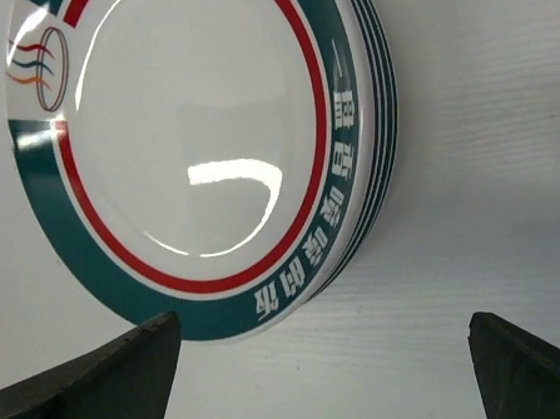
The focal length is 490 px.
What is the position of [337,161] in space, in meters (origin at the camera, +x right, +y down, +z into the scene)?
(0.022, -0.018, 0.186)

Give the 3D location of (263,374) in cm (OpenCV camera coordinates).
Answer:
(-0.9, 9.6, 28.3)

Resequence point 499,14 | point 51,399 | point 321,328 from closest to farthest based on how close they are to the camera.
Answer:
point 51,399 → point 499,14 → point 321,328

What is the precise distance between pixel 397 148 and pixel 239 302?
0.10m

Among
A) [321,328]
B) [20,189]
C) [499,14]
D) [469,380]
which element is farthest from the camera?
[20,189]

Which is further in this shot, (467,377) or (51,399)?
(467,377)

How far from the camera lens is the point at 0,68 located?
0.35 meters

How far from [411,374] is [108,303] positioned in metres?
0.16

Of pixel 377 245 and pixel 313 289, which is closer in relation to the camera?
pixel 313 289

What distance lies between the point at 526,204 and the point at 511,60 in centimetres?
5.8

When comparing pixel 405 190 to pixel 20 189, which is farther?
pixel 20 189

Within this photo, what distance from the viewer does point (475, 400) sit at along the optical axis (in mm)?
219

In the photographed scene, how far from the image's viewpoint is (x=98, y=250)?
0.27m

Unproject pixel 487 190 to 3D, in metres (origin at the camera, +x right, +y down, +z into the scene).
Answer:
(0.088, -0.008, 0.203)

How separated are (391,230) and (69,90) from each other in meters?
0.18

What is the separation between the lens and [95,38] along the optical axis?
26.2cm

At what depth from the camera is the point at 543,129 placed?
0.620 feet

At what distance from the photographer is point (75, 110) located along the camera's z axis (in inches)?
10.71

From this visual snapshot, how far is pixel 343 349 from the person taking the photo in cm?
25.2

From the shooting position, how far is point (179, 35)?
24.8 centimetres

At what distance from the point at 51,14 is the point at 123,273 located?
0.13 metres

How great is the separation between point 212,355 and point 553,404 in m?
0.24

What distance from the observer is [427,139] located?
0.21 m
